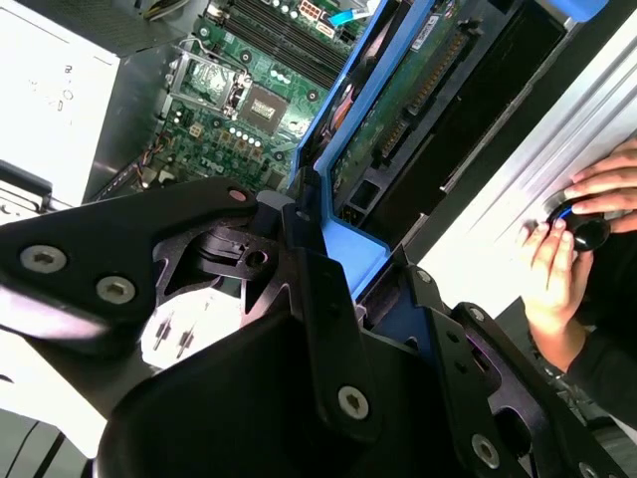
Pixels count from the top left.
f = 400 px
- Need the closer of point (143, 104) and point (219, 331) to the camera.
- point (143, 104)
- Need the closer of point (91, 270) and point (461, 286) to the camera.
- point (91, 270)
- Need the closer of point (174, 124) and point (389, 260) to the camera.
- point (389, 260)
- need distance point (461, 286) to point (91, 270)
[millimetres]
- approximately 539 millimeters
- Need depth of point (337, 388) from the camera. [millimetres]
- approximately 66 millimeters
- How far is it from point (337, 388) over to point (174, 124), in millimetres?
- approximately 410 millimeters
- distance from point (143, 104) to point (219, 331), in millimetres?
- approximately 362 millimeters
